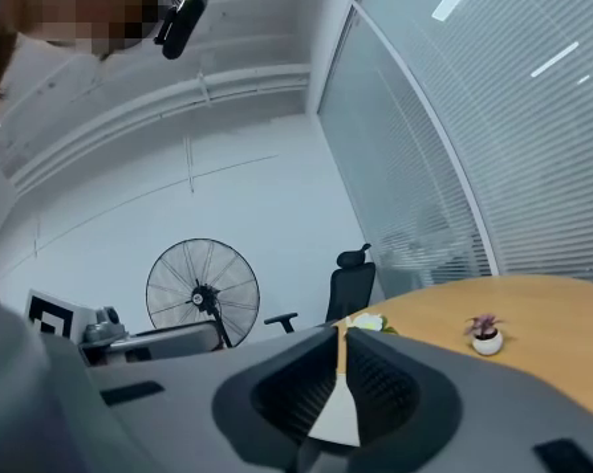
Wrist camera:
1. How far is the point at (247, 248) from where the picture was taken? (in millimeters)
Maybe 1824mm.
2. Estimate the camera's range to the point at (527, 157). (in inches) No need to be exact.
That's 13in.
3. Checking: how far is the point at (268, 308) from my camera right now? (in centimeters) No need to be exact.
It's 174cm away.
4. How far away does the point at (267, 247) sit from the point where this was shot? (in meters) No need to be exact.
Somewhere near 1.82m.
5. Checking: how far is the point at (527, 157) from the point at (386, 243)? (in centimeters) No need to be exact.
Roughly 105cm in a straight line.
